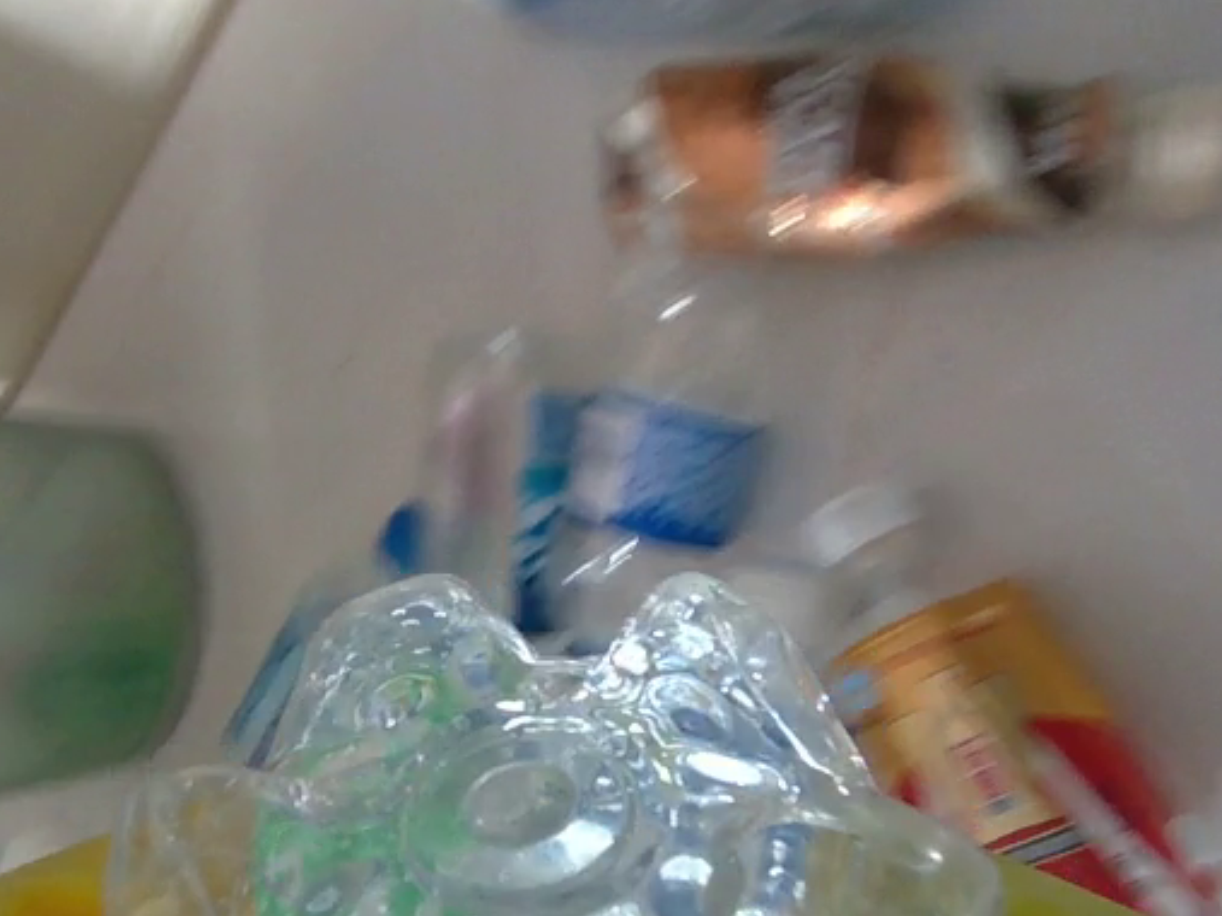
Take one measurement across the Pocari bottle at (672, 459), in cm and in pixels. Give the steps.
True span ≈ 5.9 cm
Endpoints: (578, 441), (758, 477)
Apparent span = √((758 − 578)² + (477 − 441)²) = 184 px
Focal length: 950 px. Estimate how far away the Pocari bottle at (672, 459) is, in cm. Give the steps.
Depth = focal length × true span ÷ apparent span = 950 × 5.9 ÷ 184 = 30.5 cm
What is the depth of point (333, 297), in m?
0.471
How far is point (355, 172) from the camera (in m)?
0.462
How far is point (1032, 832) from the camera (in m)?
0.219
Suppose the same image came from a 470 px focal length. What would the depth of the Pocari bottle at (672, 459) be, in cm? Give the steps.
Depth = focal length × true span ÷ apparent span = 470 × 5.9 ÷ 184 = 15.1 cm
